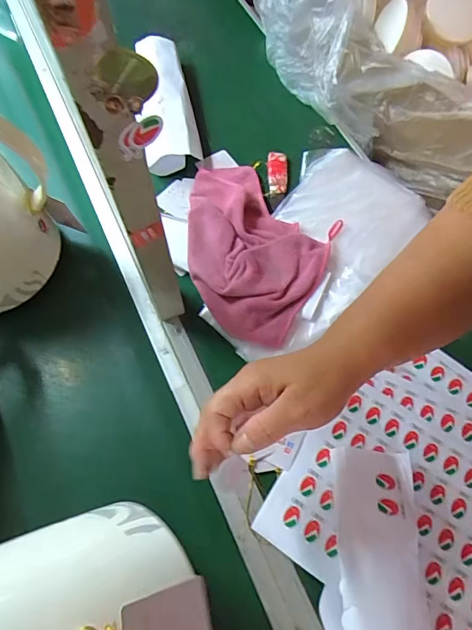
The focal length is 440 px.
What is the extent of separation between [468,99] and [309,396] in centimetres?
47.5

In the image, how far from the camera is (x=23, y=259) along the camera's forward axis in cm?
48.7

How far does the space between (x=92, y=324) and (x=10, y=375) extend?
0.106 m

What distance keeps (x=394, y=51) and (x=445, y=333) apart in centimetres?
43.9

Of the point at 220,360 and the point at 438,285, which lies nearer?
the point at 438,285

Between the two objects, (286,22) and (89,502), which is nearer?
(89,502)

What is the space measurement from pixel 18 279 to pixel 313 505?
398mm

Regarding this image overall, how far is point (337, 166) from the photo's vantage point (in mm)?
592

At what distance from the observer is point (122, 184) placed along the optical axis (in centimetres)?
29.6

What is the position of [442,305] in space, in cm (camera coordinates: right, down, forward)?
(15.7, -0.7, 33.1)

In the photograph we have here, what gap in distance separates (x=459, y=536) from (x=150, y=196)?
1.373ft

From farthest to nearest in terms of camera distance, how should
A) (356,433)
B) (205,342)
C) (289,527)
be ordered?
(205,342) > (356,433) > (289,527)

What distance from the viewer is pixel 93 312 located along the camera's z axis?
0.525 metres

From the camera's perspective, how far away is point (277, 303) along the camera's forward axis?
491 mm

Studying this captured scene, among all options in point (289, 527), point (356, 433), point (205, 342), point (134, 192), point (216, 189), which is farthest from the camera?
point (216, 189)

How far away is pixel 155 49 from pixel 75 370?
48.6 cm

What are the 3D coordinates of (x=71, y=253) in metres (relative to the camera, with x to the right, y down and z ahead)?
(-0.203, -0.075, 0.538)

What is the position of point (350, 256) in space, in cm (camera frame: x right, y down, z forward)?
(14.1, -7.2, 53.7)

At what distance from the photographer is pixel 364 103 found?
606 millimetres

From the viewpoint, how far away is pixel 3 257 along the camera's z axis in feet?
1.541

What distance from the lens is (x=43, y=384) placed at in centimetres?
49.4

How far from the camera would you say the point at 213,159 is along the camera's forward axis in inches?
24.28

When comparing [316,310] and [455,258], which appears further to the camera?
[316,310]
